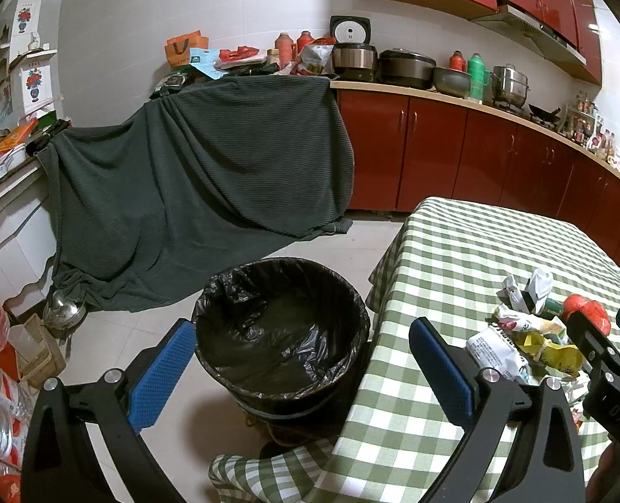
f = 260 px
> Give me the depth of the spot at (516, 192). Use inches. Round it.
Around 48 inches.
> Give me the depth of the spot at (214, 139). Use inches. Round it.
Around 45 inches.
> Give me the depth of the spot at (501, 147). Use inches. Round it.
Around 43 inches.
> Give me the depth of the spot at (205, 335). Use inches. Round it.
Around 12 inches.
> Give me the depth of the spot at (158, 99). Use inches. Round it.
Around 42 inches.
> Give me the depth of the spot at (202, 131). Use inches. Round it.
Around 44 inches.
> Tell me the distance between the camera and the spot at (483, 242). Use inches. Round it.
Looks like 13 inches.
